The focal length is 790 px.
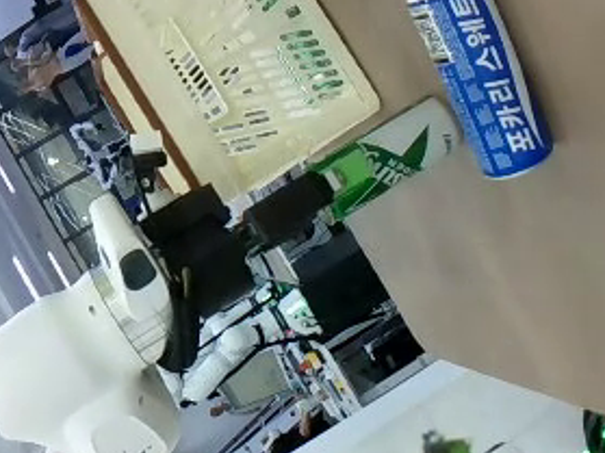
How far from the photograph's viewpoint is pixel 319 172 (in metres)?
0.56

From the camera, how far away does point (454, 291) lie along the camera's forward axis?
880 millimetres

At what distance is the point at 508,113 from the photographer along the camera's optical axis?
48.5 centimetres

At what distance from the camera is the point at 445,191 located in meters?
0.74

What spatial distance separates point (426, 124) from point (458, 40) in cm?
15.5

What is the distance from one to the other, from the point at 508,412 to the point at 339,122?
1.39m

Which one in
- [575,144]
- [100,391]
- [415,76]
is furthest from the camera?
[415,76]

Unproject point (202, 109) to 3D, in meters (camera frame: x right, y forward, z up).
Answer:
(-0.093, 0.720, 0.111)

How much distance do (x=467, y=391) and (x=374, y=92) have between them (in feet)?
4.67

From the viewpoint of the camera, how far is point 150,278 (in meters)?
0.53

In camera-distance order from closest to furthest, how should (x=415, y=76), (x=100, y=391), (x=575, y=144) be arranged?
(x=575, y=144), (x=100, y=391), (x=415, y=76)

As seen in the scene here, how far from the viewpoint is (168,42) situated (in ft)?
2.34

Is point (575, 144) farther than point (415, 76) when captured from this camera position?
No

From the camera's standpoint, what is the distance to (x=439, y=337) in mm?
1021

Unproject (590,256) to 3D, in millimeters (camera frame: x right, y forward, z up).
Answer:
(215, 548, -21)

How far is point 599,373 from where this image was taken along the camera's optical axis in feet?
2.08

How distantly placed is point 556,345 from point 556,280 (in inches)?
3.84

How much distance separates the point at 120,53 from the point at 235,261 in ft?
0.84

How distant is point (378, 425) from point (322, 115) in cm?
141.6

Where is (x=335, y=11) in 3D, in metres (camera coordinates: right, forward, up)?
(0.034, 0.735, 0.209)

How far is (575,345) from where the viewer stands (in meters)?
0.65

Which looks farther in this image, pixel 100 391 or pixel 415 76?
pixel 415 76
